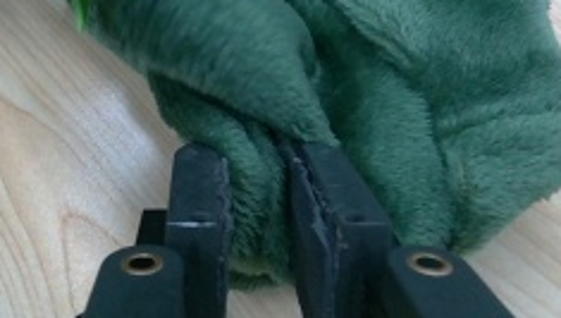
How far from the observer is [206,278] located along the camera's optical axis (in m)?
0.076

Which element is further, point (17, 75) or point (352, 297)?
point (17, 75)

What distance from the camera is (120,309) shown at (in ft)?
0.196

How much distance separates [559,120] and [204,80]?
7.9cm

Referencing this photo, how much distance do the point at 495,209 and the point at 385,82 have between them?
34 millimetres

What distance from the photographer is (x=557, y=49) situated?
0.426 feet

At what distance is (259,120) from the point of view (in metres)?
0.099

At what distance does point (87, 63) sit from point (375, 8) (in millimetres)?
107

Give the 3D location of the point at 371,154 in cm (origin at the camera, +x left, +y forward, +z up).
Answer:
(-1.7, 10.3, 0.1)

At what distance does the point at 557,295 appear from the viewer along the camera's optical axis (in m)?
0.151

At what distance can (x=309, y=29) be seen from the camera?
0.102 meters

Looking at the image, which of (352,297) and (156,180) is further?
(156,180)

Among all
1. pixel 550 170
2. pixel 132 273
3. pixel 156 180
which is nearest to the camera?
pixel 132 273

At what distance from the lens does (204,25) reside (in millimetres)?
92

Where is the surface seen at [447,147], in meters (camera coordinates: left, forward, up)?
(-0.034, 0.112, 0.003)

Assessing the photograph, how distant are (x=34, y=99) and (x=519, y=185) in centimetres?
14.4

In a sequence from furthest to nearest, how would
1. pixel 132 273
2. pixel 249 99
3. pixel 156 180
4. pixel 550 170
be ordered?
pixel 156 180 > pixel 550 170 > pixel 249 99 > pixel 132 273

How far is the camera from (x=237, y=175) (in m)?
0.096

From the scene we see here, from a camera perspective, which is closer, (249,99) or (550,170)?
(249,99)

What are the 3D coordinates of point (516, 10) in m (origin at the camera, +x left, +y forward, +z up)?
(-0.052, 0.123, 0.033)

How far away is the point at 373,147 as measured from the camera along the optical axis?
10.3 centimetres

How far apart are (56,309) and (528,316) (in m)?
0.126

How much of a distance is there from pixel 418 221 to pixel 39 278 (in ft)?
0.332
